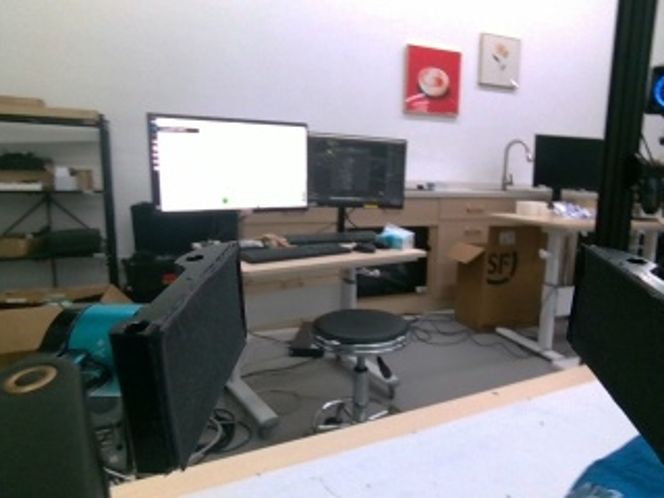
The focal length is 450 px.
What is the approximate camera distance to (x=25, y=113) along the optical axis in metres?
2.440

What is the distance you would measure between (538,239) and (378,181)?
1.251m

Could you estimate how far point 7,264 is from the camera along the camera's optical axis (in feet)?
8.888

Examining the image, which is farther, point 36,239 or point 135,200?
point 135,200

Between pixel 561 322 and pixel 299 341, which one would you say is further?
pixel 561 322

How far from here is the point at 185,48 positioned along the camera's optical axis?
9.274 ft

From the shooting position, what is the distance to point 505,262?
2657 millimetres

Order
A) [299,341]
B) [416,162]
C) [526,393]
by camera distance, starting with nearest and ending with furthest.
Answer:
1. [526,393]
2. [299,341]
3. [416,162]

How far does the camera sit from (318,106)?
3.144m

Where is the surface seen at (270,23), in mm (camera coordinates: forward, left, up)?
(2961, 399, 1478)

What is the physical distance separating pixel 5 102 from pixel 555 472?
2.919 meters

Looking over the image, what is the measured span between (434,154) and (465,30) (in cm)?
99.8

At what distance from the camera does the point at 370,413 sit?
5.459 feet

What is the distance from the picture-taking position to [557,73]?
376.2cm

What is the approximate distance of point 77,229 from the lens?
2768 mm

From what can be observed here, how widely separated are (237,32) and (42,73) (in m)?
1.138

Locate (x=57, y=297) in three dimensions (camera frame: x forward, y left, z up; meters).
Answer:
(2.399, 1.413, -0.252)

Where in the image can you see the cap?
[640,472]
